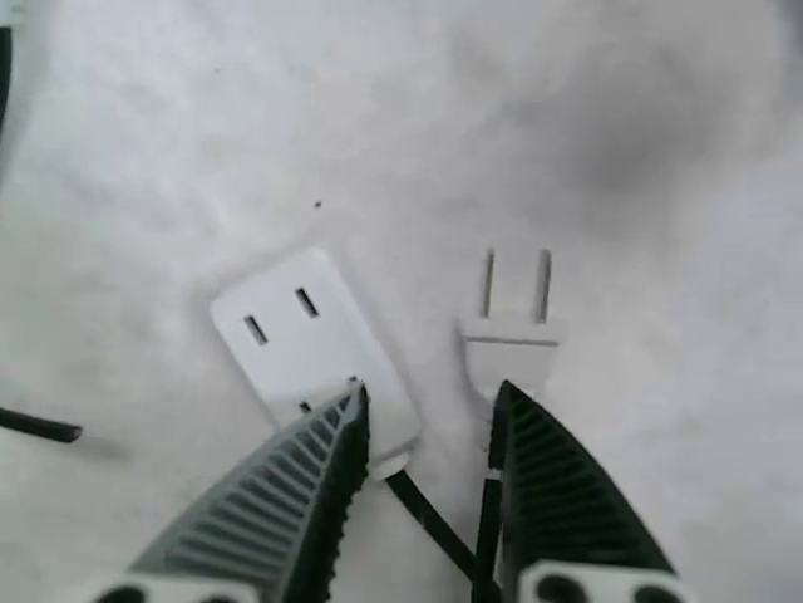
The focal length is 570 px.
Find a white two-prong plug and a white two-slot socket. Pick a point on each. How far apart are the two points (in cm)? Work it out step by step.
White two-prong plug: pixel (506, 348), depth ≈ 13.1 cm
White two-slot socket: pixel (291, 323), depth ≈ 13.2 cm
Difference across the image ≈ 5.0 cm
Depth difference = 13.2 − 13.1 = 0.1 cm
Straight-line distance = √(difference across the image² + depth difference²) = √(5.0² + 0.1²) = 5.0 cm
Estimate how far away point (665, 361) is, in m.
0.130
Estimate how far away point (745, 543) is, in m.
0.147
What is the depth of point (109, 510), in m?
0.156
